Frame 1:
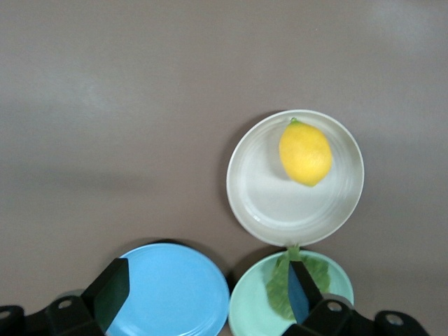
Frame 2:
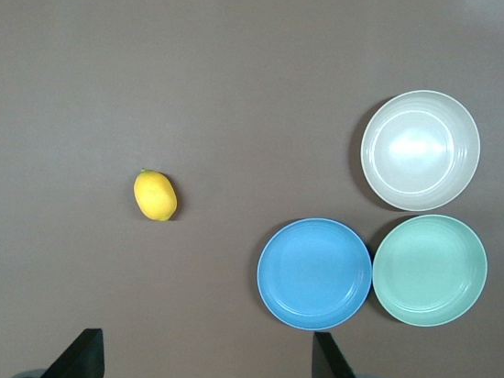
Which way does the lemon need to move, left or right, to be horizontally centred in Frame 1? Left.
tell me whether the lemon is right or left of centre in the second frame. Left.
